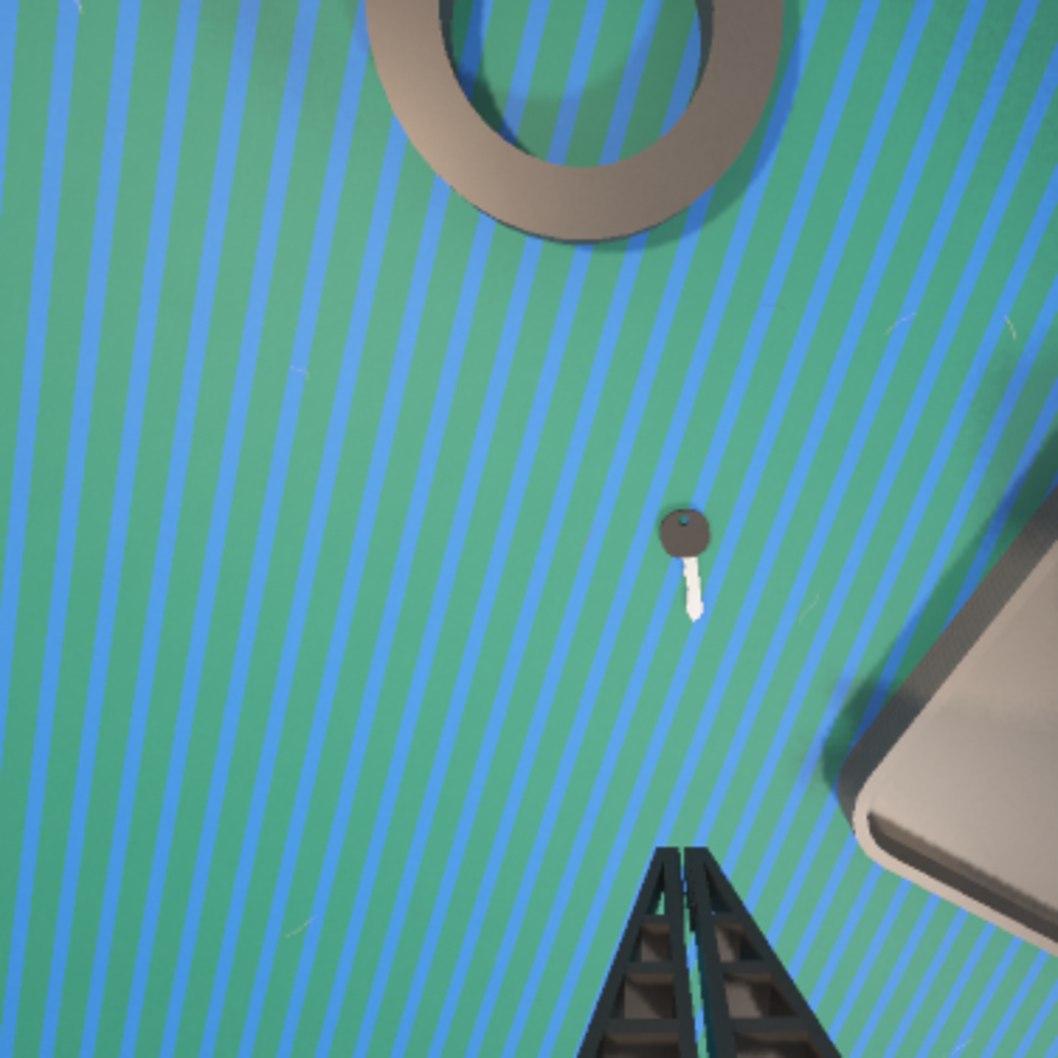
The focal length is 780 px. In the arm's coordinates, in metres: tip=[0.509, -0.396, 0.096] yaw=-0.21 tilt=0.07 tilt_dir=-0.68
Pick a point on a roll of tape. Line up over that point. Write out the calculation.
Roll of tape: at (578, 189)
Where the gripper would land: (624, 565)
Gap right in the picture ≈ -0.013 m
Gap up in the picture ≈ 0.125 m
Picture right, in the arm's axes = (cos(yaw), sin(yaw)) = (cos(-0.21), sin(-0.21)) = (0.978, -0.208)
Picture up, in the arm's axes = (-sin(yaw), cos(yaw)) = (0.208, 0.978)
Move = gap right × picture right + gap up × picture up = -0.013 × (0.978, -0.208) + 0.125 × (0.208, 0.978) = (0.013, 0.125) m
Target = tip + move = (0.509, -0.396) + (0.013, 0.125) = (0.522, -0.271) m
Distance to move = √(0.013² + 0.125²) = 0.126 m
Lined up before the move (within 0.02 m)? 0.126 ≥ 0.02, so no
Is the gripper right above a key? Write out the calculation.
Key: at (687, 550)
Where the gripper would land: (624, 565)
Gap right in the picture ≈ 0.024 m
Gap up in the picture ≈ 0.006 m
Picture right, in the arm's axes = (cos(yaw), sin(yaw)) = (cos(-0.21), sin(-0.21)) = (0.978, -0.208)
Picture up, in the arm's axes = (-sin(yaw), cos(yaw)) = (0.208, 0.978)
Move = gap right × picture right + gap up × picture up = 0.024 × (0.978, -0.208) + 0.006 × (0.208, 0.978) = (0.025, 0.001) m
Target = tip + move = (0.509, -0.396) + (0.025, 0.001) = (0.534, -0.395) m
Distance to move = √(0.025² + 0.001²) = 0.025 m
Lined up (within 0.02 m)? 0.025 ≥ 0.02, so no
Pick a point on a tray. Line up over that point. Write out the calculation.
Tray: at (1042, 713)
Where the gripper would land: (624, 565)
Gap right in the picture ≈ 0.171 m
Gap up in the picture ≈ -0.068 m
Picture right, in the arm's axes = (cos(yaw), sin(yaw)) = (cos(-0.21), sin(-0.21)) = (0.978, -0.208)
Picture up, in the arm's axes = (-sin(yaw), cos(yaw)) = (0.208, 0.978)
Move = gap right × picture right + gap up × picture up = 0.171 × (0.978, -0.208) + (-0.068) × (0.208, 0.978) = (0.153, -0.102) m
Target = tip + move = (0.509, -0.396) + (0.153, -0.102) = (0.662, -0.498) m
Distance to move = √(0.153² + (-0.102)²) = 0.184 m
Lined up before the move (within 0.02 m)? 0.184 ≥ 0.02, so no
